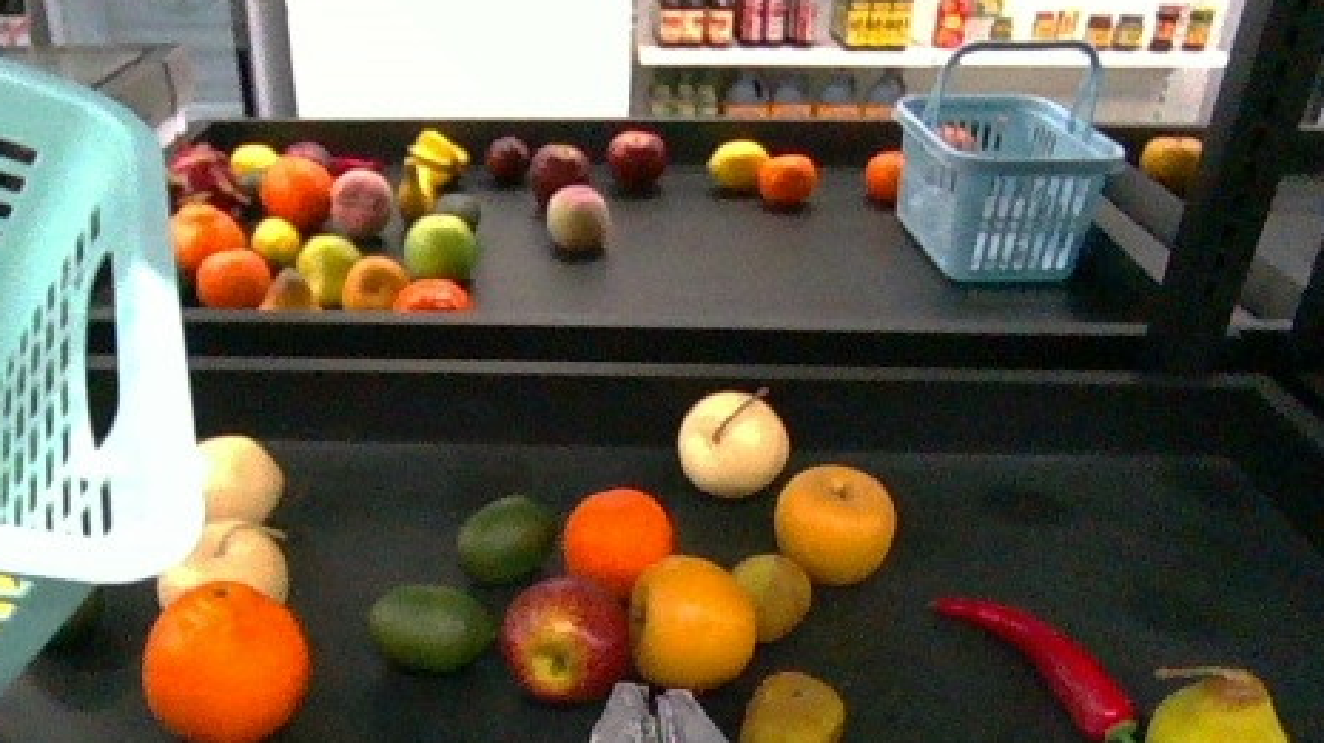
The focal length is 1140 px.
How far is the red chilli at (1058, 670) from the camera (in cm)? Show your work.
True size ≈ 13.9 cm
Opposite edges: (971, 599), (1134, 732)
Size in the image = sqrt((1134 - 971)^2 + (732 - 599)^2) = 210 px
Depth = focal length * true size / size in the image = 1140 * 13.9 / 210 = 75.5 cm
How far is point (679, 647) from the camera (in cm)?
69.3
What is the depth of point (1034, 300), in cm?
130.2
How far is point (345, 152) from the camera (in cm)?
168.7
